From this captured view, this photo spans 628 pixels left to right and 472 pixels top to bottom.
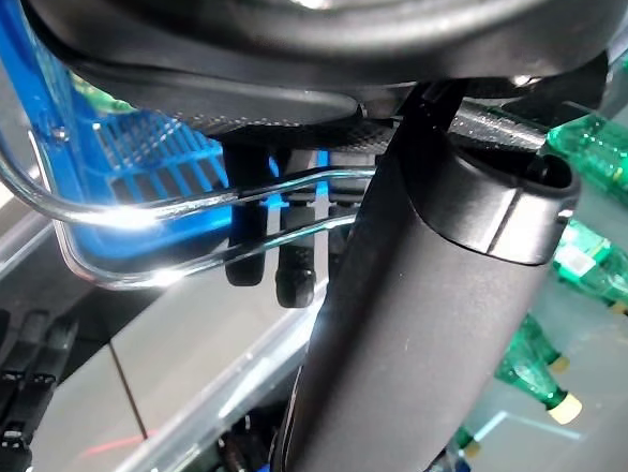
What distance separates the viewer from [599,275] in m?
0.366

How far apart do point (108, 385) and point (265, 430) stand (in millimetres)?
490

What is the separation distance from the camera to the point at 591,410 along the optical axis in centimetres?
49.2

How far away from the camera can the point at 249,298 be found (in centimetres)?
72.8

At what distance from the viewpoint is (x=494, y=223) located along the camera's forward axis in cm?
7.4

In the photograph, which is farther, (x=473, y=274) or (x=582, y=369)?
(x=582, y=369)

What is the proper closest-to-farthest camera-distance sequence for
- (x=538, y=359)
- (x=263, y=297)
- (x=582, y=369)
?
(x=538, y=359), (x=582, y=369), (x=263, y=297)

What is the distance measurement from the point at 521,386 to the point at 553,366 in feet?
0.729

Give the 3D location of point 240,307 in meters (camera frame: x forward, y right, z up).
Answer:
(0.726, -0.152, -0.149)

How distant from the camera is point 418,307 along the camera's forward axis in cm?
8.4

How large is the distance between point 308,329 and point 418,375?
0.335 metres

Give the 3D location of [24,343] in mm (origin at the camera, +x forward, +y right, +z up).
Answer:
(286, -231, -86)

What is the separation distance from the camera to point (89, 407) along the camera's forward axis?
74.8cm

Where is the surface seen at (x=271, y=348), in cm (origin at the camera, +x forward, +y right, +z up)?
(41.8, -5.0, -13.5)

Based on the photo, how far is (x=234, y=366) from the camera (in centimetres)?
43.0

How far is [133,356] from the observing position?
0.767 metres

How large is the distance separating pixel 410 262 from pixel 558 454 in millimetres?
619

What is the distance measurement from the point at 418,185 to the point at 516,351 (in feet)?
1.248

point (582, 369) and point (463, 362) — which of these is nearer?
point (463, 362)

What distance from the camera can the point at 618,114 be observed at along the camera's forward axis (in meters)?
0.579

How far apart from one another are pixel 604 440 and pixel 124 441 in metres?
0.825

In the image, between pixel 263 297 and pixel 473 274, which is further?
pixel 263 297

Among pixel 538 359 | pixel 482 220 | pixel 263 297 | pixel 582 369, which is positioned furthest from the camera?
pixel 263 297
